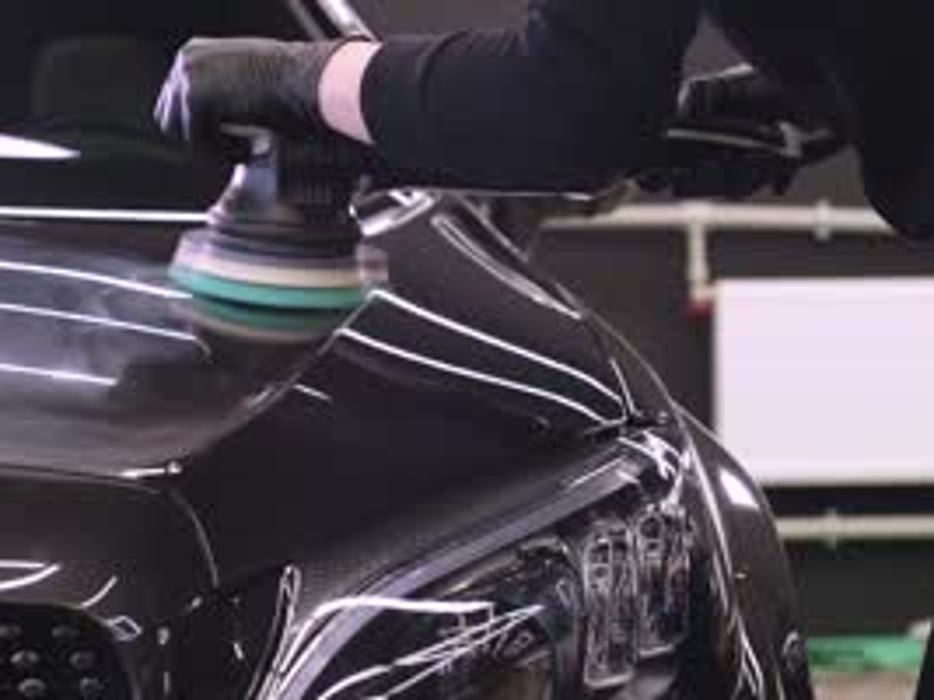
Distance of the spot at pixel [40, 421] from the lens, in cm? Seen from the camera, the spot at pixel [40, 421] lies at a depth of 203.6 centimeters.
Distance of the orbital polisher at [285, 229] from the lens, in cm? Seen from the camera, the orbital polisher at [285, 229] lies at a depth of 234.2 centimeters.
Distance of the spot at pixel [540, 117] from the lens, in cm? Seen from the camera, the spot at pixel [540, 117] lies at a depth of 189.9 centimeters.
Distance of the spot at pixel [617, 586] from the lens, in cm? Seen from the camera, the spot at pixel [617, 586] lies at a depth of 210.7 centimeters.
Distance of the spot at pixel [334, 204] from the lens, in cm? Seen from the camera, the spot at pixel [334, 204] lies at a depth of 234.1 centimeters.
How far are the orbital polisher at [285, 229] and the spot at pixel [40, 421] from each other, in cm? Between the orbital polisher at [285, 229] and the spot at pixel [40, 421], the distance is 37.7 centimeters.
